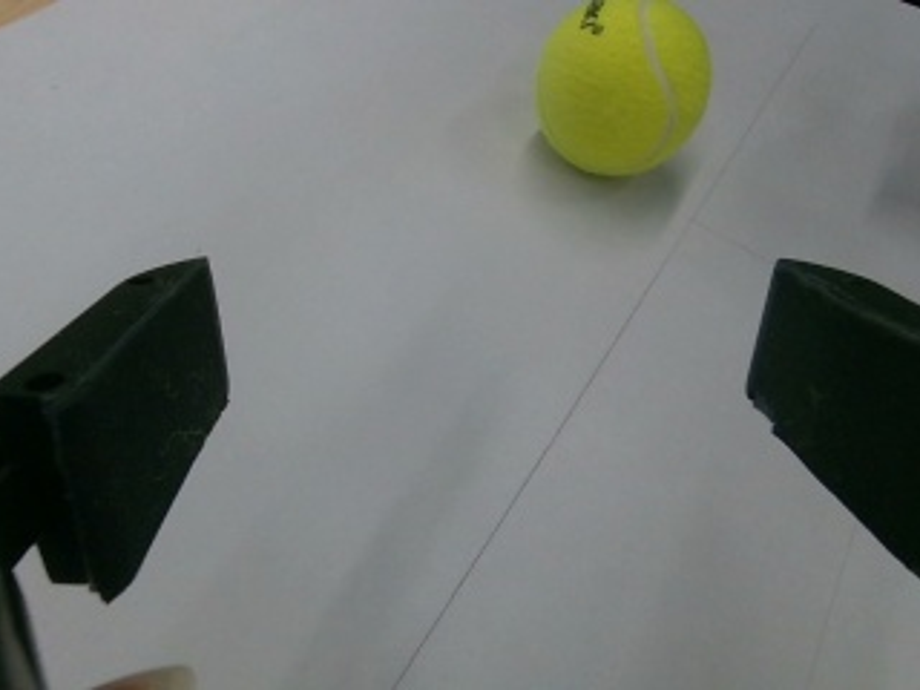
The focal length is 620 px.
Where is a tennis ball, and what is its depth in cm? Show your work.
Location: (625, 76)
Edges: (539, 87), (708, 87)
Apparent span = 708 - 539 = 169 px
Physical span: about 6.1 cm
Distance from the camera = focal length * physical span / apparent span = 620 * 6.1 / 169 = 22.4 cm
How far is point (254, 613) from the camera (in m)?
0.161
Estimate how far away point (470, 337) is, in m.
0.213
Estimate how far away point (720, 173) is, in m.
0.273
